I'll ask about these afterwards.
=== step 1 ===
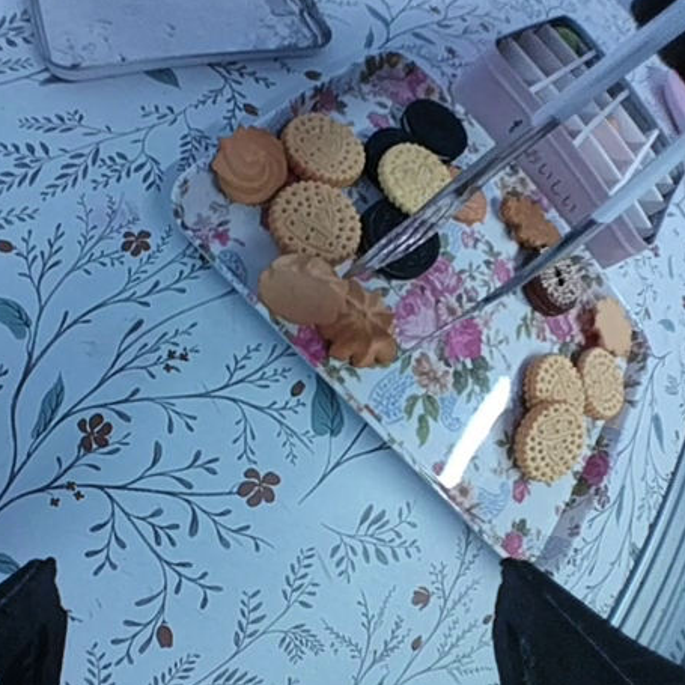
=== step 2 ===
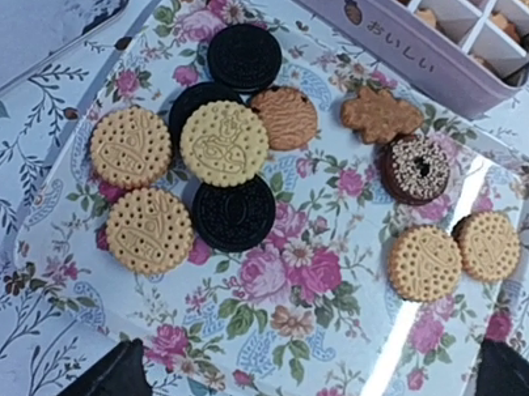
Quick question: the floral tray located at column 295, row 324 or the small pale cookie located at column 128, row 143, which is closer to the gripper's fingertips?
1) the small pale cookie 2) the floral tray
2
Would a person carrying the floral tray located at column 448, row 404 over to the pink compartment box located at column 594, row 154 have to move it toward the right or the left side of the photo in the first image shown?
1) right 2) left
1
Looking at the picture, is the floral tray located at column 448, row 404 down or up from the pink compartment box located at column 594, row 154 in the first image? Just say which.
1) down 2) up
1
